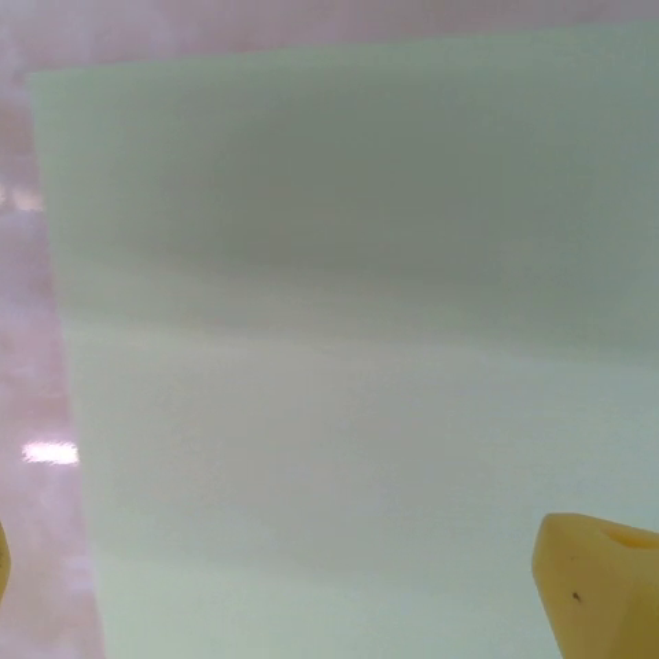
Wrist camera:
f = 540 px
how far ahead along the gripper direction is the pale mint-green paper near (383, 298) approximately 6.1 centimeters
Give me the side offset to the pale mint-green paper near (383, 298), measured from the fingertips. 2.9 centimeters right
